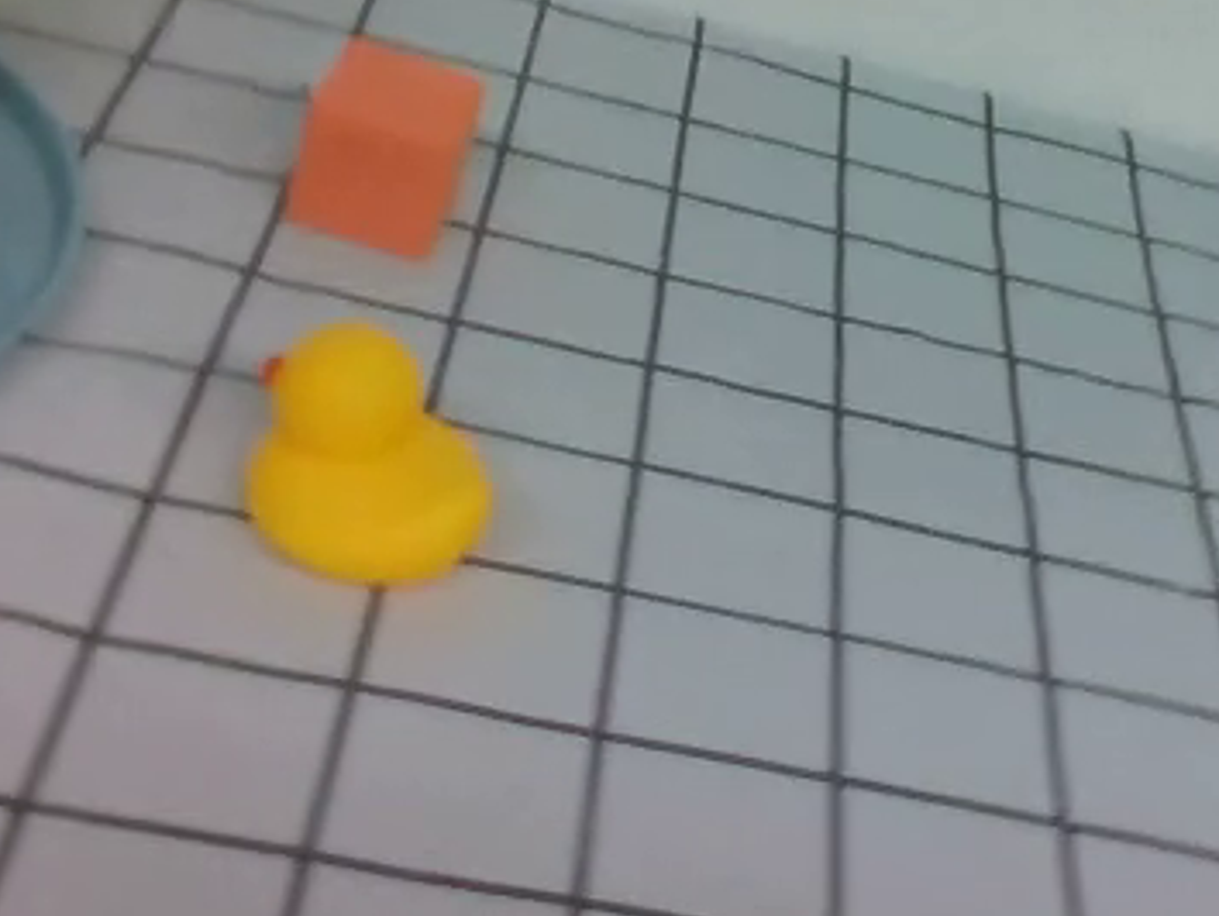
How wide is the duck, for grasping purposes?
That'd be about 0.043 meters.

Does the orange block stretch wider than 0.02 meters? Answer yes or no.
Yes

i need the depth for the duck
Maybe 0.436 meters.

